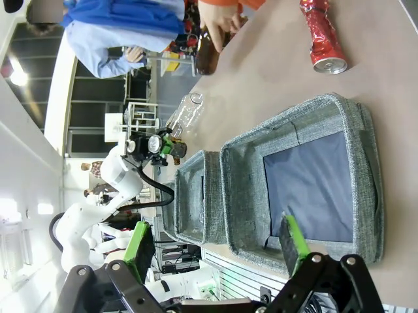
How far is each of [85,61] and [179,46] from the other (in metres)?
0.53

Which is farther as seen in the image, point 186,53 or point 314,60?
point 186,53

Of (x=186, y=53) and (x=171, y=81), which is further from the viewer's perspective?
(x=171, y=81)

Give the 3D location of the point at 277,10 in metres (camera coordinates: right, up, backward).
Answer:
(0.142, 0.316, -0.412)

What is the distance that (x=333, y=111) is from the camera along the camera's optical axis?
11.16 inches

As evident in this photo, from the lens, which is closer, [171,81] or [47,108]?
[171,81]

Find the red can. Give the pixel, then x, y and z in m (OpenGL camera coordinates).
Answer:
[322,40], at (0.159, 0.171, -0.276)

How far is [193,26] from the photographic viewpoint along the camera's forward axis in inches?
42.81

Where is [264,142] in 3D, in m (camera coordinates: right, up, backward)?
(0.107, 0.038, -0.446)

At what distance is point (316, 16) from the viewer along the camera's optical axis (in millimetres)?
278

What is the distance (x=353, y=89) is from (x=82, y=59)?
129.8 cm

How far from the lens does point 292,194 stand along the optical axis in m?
0.40

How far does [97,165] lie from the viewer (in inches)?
186.72

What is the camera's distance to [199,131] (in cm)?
81.5

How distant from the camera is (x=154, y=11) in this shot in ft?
3.21

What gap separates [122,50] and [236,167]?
3.398 ft

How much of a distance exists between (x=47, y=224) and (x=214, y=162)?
4407 millimetres

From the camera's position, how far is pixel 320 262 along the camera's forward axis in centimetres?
9.2
